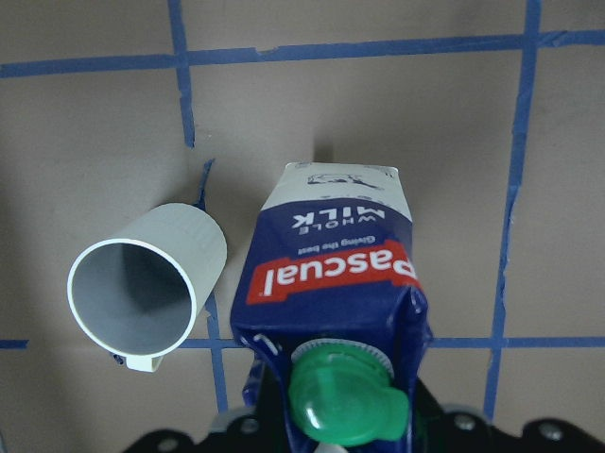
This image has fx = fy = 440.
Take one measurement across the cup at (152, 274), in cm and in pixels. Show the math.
True span ≈ 11.9 cm
Edge pixels: (92, 339), (208, 215)
Span in the image = √((208 − 92)² + (339 − 215)²) = 170 px
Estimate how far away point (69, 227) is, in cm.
36.4
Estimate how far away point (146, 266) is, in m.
0.356
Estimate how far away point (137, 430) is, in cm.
42.8
